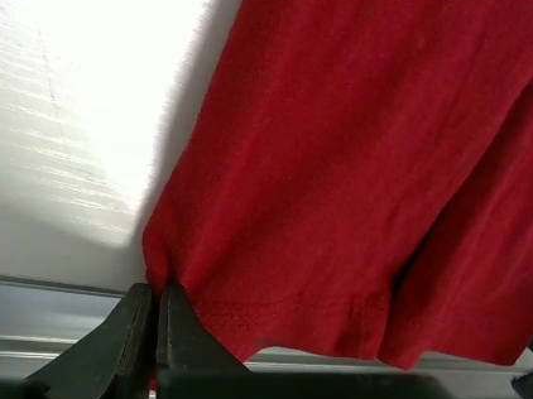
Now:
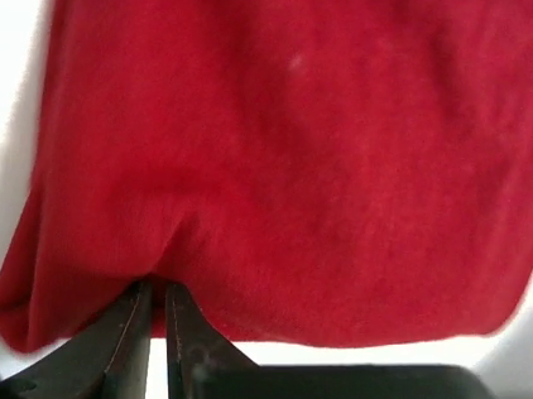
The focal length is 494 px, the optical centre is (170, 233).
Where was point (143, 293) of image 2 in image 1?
on the gripper
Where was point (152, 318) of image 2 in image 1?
moved
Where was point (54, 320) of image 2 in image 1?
moved
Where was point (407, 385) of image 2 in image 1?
on the gripper
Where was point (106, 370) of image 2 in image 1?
on the gripper
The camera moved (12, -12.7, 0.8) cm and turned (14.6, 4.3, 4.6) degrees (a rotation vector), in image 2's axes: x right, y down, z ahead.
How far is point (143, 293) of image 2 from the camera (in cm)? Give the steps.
Same point in image 1: it moves with the camera, so can't triangulate
Depth by eye ≈ 13.5 cm
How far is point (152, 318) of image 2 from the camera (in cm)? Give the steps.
Same point in image 1: it moved, so can't triangulate
Depth by eye ≈ 14.8 cm
